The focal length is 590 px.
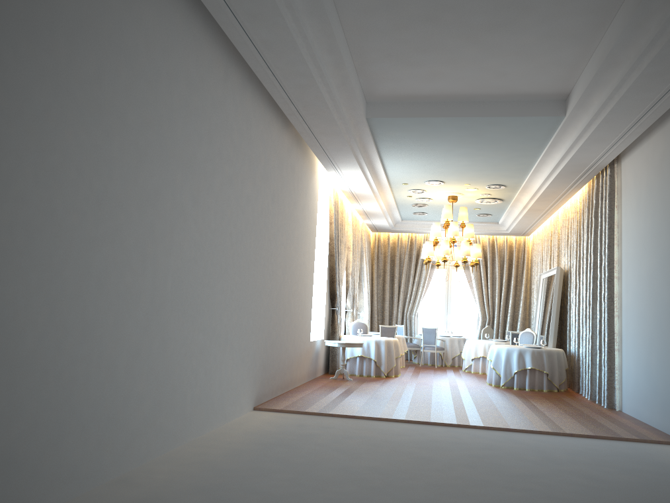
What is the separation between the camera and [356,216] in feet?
52.6

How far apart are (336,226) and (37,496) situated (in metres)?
9.95

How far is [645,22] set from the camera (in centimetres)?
566

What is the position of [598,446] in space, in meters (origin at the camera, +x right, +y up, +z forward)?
(3.02, -2.23, 6.72)

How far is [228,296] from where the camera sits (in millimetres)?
6856

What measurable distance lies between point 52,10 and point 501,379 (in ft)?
35.0

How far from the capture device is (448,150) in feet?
34.4

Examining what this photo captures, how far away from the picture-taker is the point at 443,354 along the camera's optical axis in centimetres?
1661

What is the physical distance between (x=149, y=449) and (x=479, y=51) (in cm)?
571

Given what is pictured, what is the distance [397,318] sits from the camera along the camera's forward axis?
18.7m

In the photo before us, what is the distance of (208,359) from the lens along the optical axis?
6.30 metres

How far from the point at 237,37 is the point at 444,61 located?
2.80 meters

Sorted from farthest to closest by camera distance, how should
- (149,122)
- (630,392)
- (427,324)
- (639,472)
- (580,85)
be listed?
(427,324)
(630,392)
(580,85)
(639,472)
(149,122)

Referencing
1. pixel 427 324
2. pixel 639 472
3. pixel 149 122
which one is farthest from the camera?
pixel 427 324

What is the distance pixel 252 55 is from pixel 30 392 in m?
4.24

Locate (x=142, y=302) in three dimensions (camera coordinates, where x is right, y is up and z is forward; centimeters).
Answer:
(-160, -43, 486)

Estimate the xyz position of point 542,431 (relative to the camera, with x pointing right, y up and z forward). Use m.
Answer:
(2.58, -2.24, 7.30)

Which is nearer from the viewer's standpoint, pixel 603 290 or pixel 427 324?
pixel 603 290

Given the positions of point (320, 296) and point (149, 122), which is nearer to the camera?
point (149, 122)

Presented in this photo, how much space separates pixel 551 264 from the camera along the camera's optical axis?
14.8 metres

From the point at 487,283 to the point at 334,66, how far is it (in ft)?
42.0

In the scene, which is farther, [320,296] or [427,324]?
[427,324]

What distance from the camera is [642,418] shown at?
27.8ft
